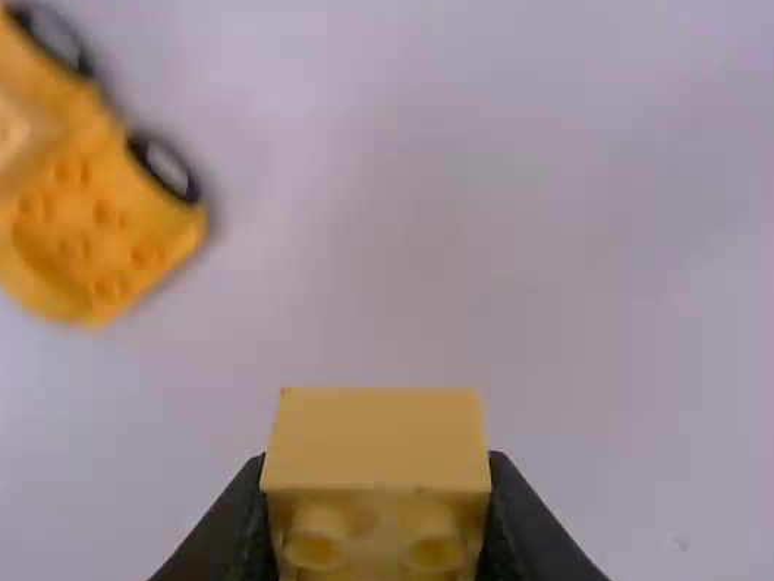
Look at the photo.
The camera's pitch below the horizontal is 75 degrees.
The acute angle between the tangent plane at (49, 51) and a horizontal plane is 86 degrees.
